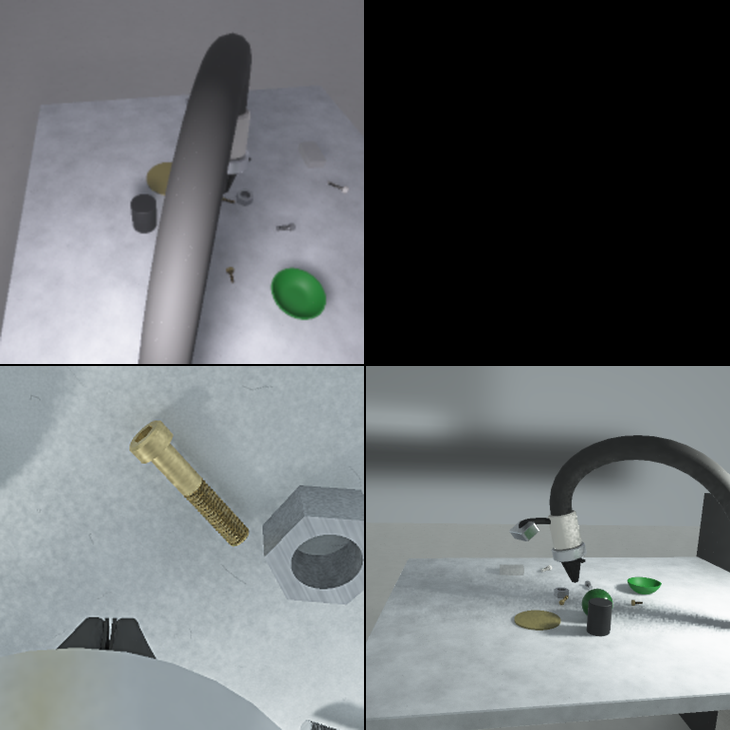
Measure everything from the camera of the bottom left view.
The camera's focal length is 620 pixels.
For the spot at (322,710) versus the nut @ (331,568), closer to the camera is the nut @ (331,568).
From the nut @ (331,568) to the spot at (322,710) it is 8.1 centimetres.
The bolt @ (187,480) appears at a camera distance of 18.3 centimetres.
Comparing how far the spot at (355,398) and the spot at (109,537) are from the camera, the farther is the spot at (109,537).
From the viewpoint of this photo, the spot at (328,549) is 20.7 centimetres away.
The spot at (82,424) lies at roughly 18.5 centimetres from the camera.
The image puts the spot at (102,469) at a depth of 19.4 centimetres.
